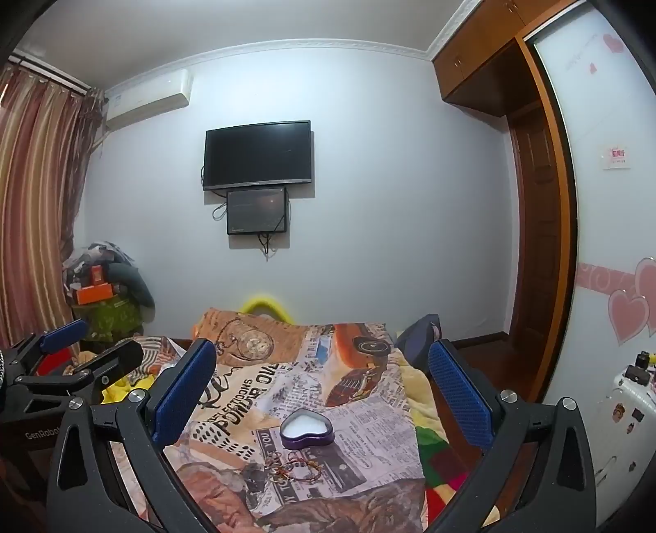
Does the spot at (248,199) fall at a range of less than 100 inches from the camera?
Yes.

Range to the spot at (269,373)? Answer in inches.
It's about 24.3 inches away.

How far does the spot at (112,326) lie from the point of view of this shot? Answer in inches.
Looks like 49.4 inches.

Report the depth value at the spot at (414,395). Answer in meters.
About 0.608 meters from the camera.

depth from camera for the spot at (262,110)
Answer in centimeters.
The depth is 150.1 centimeters.

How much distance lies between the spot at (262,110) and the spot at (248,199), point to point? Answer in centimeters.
I'd say 68.4 centimeters.

